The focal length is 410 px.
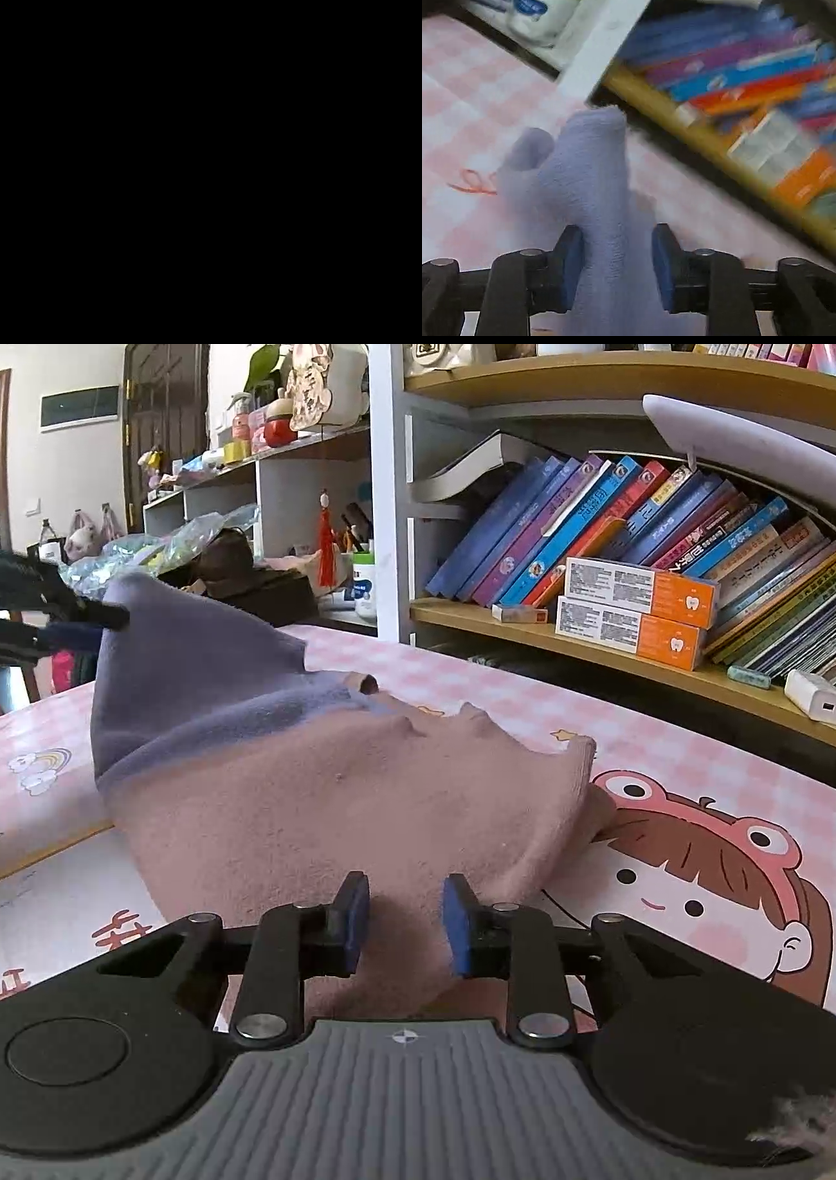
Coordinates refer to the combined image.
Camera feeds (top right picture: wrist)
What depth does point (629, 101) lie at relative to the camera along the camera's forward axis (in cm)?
54.8

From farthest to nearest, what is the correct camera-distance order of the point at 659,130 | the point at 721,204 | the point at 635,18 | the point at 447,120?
the point at 659,130, the point at 721,204, the point at 635,18, the point at 447,120

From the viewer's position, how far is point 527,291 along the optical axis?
85 mm

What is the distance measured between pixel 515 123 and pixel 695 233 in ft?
0.685

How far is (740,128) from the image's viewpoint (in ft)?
1.760

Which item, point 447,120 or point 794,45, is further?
point 794,45

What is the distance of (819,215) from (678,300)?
549mm

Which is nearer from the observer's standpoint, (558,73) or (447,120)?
(447,120)

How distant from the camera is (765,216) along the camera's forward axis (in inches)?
22.06

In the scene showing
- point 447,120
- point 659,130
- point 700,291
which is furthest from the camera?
point 659,130

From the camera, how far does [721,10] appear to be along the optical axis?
0.511 meters

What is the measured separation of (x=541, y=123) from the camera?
39.8 cm

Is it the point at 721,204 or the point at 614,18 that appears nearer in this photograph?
the point at 614,18

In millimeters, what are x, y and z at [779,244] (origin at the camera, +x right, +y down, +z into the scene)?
(200, 105, 513)

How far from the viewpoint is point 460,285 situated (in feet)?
0.296

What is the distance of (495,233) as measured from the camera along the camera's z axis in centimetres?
25.7

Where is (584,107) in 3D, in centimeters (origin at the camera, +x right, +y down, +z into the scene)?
(-5.3, -7.3, 48.2)

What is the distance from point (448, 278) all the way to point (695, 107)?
0.497 meters

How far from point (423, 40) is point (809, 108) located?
51.2 centimetres

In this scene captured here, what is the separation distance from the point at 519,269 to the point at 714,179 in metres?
0.493

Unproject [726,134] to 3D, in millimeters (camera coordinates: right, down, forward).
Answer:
(136, -46, 556)

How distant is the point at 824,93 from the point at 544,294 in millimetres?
550

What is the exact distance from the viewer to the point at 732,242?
44.2cm
